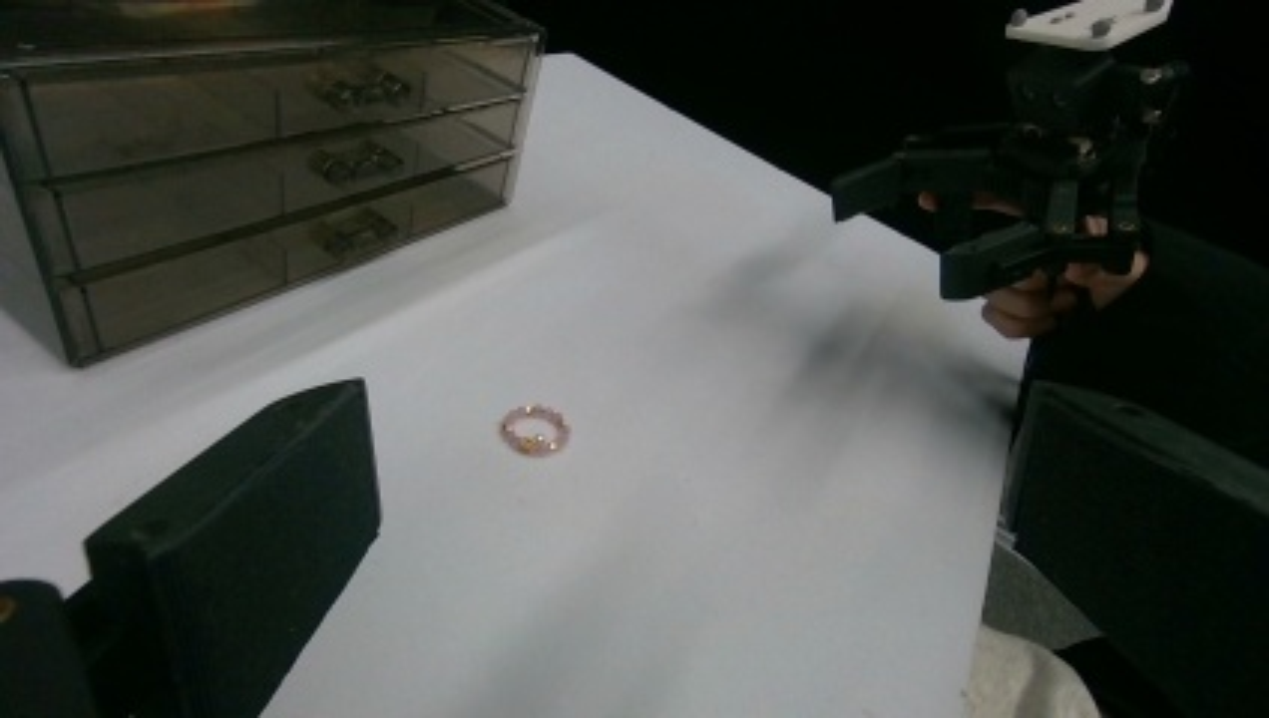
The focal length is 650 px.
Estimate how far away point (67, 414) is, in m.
0.22
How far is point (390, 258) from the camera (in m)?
0.33
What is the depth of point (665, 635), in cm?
22.6
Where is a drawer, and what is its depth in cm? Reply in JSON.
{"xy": [112, 216], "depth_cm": 20.7}
